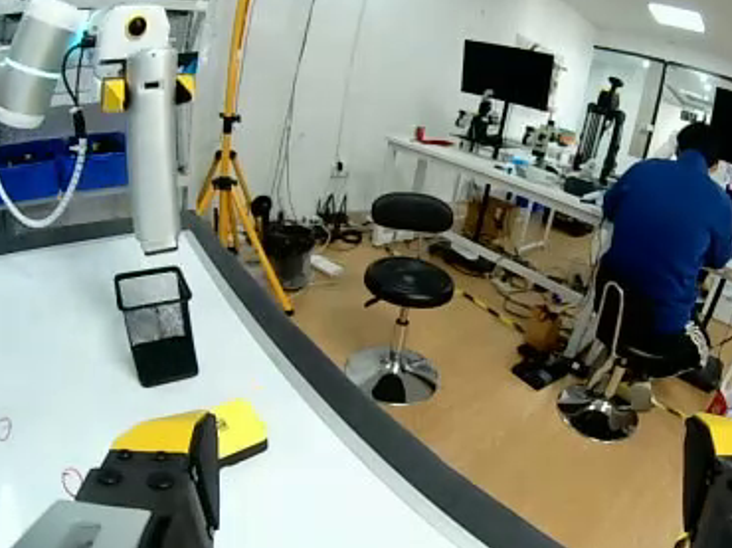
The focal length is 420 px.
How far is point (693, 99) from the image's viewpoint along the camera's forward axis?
12.649ft

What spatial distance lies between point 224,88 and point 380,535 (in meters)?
2.563

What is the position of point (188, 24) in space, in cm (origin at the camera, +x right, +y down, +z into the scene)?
(-100.9, -125.5, 178.1)

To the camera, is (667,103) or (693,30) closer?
(693,30)

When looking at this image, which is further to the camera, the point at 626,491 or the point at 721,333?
the point at 721,333

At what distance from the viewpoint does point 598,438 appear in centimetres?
134.1

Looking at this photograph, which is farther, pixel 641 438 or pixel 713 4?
pixel 713 4

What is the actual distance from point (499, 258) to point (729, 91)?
5.524 ft

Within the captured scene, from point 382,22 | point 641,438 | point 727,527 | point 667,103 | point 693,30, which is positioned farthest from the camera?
point 667,103

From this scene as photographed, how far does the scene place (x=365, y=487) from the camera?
1.077ft

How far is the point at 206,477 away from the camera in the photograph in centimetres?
8.3

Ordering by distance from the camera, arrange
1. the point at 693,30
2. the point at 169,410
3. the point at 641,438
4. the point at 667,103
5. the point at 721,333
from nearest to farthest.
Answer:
the point at 169,410
the point at 641,438
the point at 721,333
the point at 693,30
the point at 667,103

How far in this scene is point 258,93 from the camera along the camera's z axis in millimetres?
2456

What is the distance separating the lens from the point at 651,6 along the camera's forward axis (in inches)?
114.69

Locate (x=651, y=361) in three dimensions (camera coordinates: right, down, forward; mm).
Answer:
(1015, 344, 1235)

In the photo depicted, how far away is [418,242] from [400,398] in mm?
1719

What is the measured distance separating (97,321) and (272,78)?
2.400 metres

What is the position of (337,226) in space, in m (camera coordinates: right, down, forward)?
(-0.210, -0.337, 2.993)

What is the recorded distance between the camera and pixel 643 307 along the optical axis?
1.153 metres

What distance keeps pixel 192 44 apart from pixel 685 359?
2.721 m

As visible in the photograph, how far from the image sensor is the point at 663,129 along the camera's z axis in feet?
14.069

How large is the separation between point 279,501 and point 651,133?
5.932 metres

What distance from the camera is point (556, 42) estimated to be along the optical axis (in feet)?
13.398
